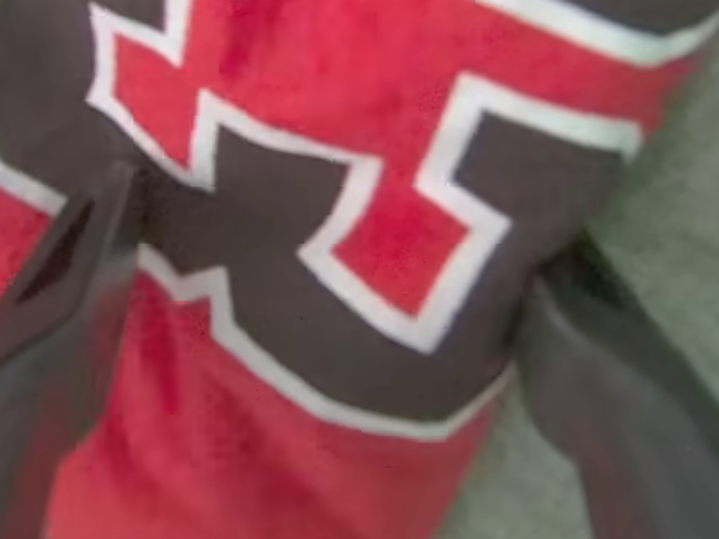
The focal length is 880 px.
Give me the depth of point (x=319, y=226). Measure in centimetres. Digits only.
9

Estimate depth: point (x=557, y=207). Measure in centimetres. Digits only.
8

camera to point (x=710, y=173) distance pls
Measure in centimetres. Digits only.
8

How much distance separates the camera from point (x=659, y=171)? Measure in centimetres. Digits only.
8

